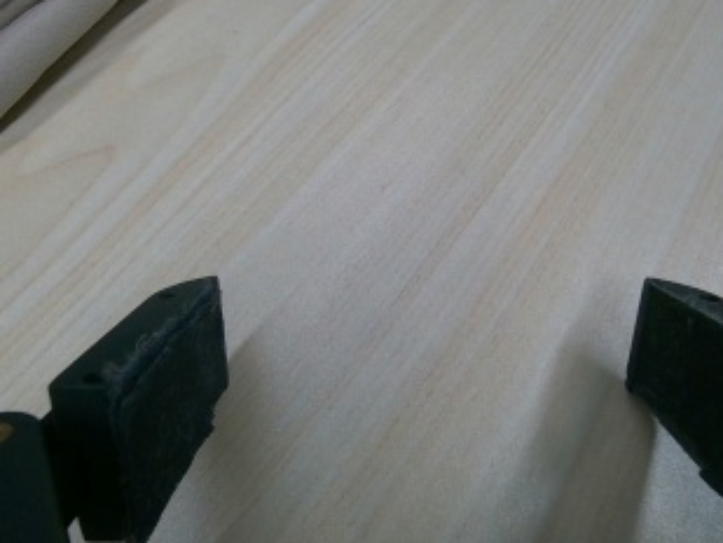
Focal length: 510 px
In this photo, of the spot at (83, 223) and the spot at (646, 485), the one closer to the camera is the spot at (646, 485).
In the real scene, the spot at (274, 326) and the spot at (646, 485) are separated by 3.2 in, point to point.
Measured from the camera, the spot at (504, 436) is 3.9 in away.
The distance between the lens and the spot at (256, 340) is 4.4 in.
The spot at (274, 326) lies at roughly 4.4 in from the camera.
